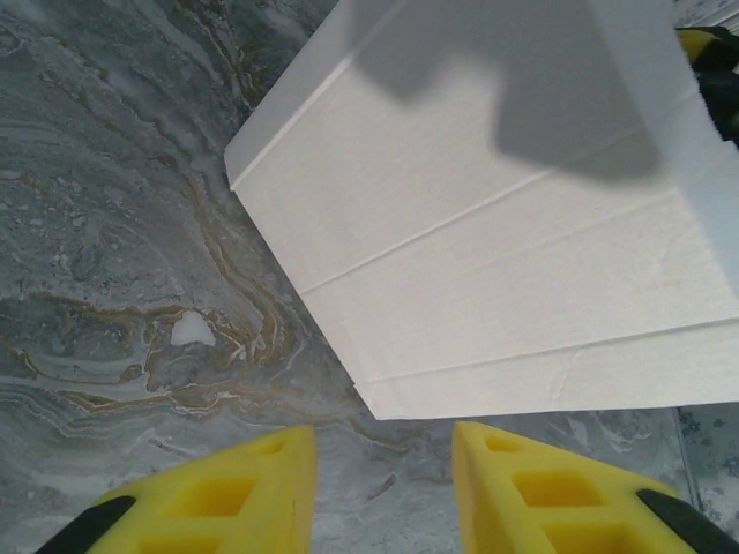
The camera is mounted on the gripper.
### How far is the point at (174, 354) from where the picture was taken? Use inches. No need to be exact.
9 in.

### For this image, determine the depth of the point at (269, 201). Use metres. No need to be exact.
Its depth is about 0.24 m.

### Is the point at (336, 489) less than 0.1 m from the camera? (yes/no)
No

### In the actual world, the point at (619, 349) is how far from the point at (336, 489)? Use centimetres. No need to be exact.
approx 18 cm

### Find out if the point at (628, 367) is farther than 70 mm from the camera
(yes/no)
Yes

